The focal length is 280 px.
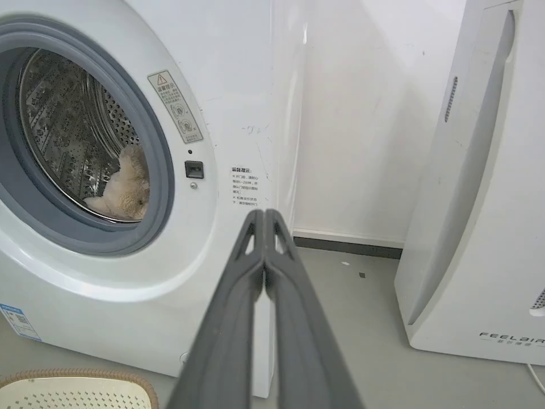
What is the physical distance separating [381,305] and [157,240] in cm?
64.4

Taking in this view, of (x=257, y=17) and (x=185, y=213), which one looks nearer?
(x=257, y=17)

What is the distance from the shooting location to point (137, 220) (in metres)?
0.54

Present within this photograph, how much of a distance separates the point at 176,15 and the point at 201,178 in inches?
6.70

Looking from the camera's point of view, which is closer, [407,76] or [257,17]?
[257,17]

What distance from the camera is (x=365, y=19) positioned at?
639mm

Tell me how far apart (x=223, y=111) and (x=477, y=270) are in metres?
0.52

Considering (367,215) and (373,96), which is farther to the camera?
(367,215)

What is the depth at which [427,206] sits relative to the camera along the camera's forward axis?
0.61m

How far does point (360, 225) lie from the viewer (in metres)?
0.91

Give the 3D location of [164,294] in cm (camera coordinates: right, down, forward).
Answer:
(-17.2, 14.3, 43.3)

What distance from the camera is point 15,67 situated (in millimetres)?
384

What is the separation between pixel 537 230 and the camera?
17.71 inches

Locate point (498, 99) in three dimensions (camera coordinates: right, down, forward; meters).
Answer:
(0.333, -0.154, 0.414)

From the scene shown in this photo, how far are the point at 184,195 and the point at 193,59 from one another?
0.550 ft

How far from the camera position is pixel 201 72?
0.27m

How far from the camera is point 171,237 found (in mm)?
403

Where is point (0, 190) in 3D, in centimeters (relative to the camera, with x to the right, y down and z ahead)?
(-44.5, -2.3, 42.1)

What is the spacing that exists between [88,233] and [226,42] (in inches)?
16.25

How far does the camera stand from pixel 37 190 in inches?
18.78

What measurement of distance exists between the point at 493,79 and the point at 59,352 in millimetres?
997

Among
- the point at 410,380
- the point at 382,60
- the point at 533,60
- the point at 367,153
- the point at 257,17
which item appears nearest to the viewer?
the point at 257,17

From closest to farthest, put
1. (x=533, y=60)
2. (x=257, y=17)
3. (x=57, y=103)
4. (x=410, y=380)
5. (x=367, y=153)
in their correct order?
(x=257, y=17) → (x=533, y=60) → (x=57, y=103) → (x=410, y=380) → (x=367, y=153)
